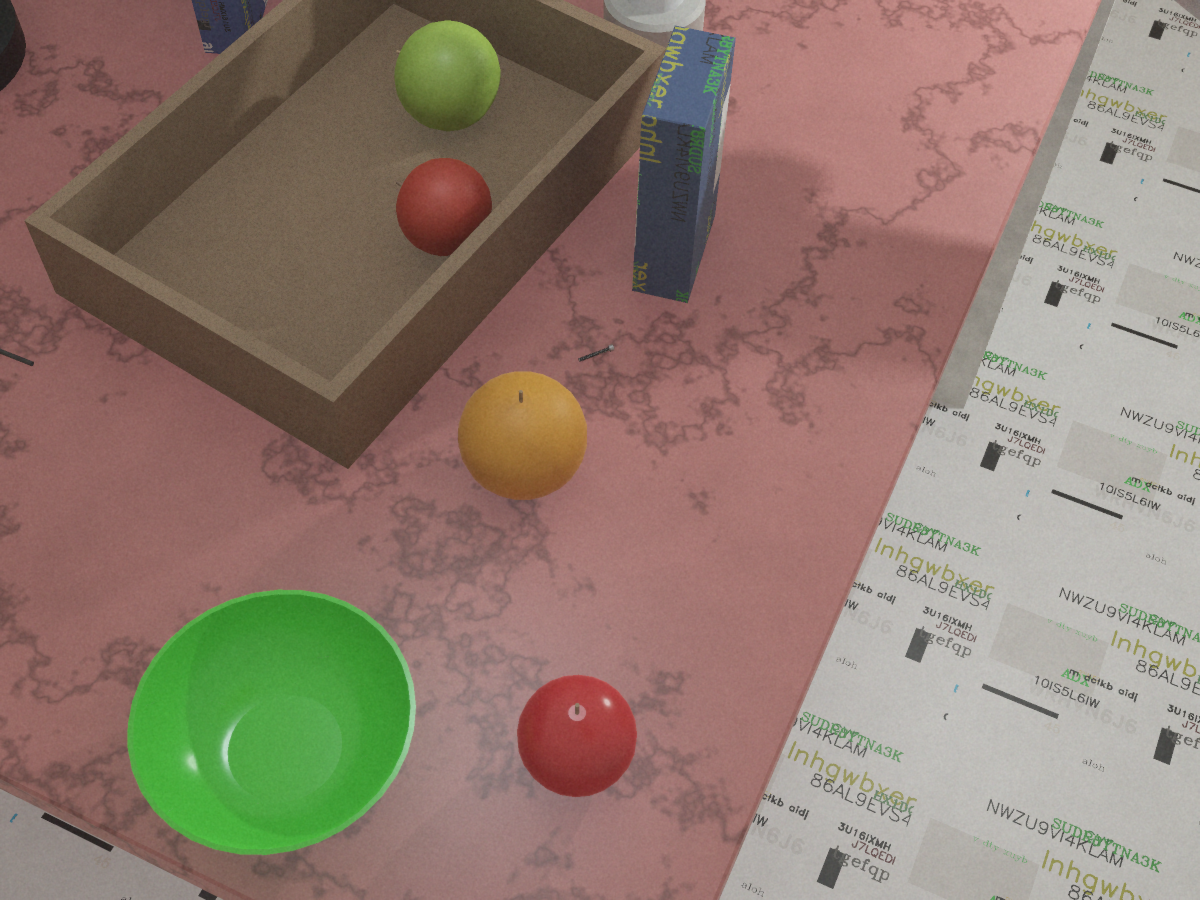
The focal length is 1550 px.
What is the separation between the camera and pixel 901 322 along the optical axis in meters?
1.077

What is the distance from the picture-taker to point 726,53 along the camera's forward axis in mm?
979

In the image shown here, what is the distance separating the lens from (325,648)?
0.909 meters

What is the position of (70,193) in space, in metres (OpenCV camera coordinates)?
(-0.353, -0.171, 1.030)

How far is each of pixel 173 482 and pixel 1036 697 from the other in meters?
0.987

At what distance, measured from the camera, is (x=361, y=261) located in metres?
1.096

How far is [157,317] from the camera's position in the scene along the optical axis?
1.004 m

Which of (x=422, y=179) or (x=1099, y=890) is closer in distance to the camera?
(x=422, y=179)

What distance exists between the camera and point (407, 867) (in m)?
0.858

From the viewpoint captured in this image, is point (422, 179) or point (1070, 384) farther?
point (1070, 384)

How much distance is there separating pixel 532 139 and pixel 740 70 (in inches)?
7.10

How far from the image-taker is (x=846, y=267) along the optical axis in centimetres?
110.4

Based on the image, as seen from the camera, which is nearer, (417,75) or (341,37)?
(417,75)

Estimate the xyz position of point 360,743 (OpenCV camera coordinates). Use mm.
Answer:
(-138, 169, 891)

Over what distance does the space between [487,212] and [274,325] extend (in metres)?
0.166

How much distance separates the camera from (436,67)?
3.625ft

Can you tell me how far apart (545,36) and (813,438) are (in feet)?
1.259
